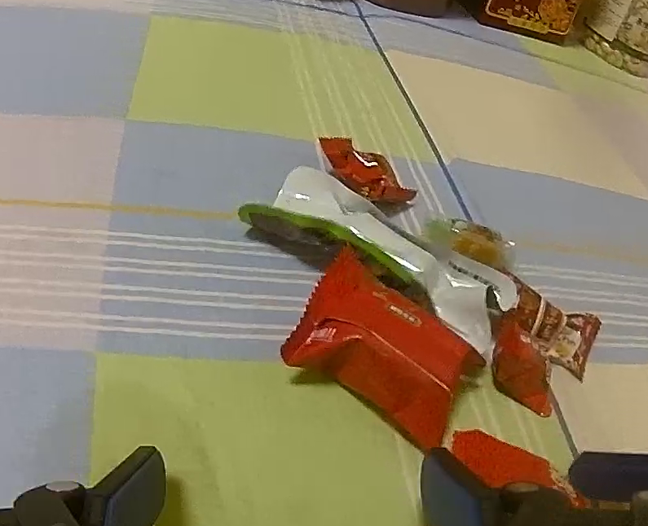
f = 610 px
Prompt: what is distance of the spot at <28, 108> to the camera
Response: 285mm

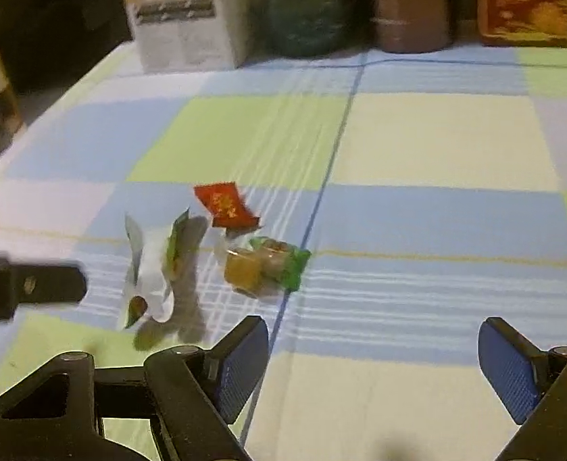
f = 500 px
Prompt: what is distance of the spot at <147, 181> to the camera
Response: 420mm

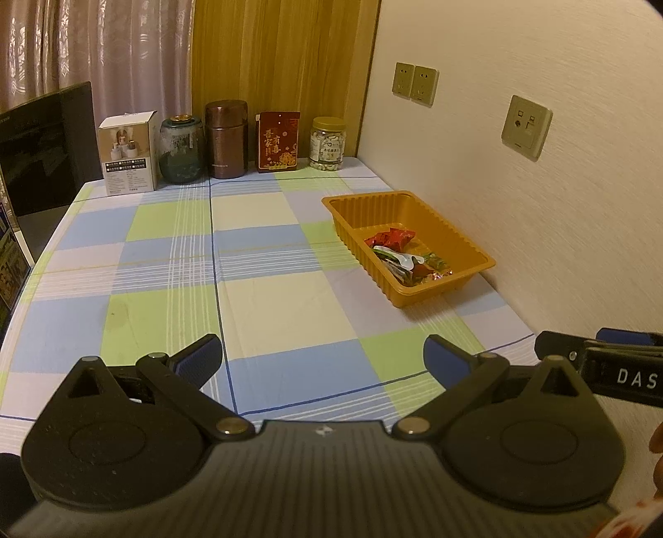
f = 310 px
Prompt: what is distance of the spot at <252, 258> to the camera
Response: 523mm

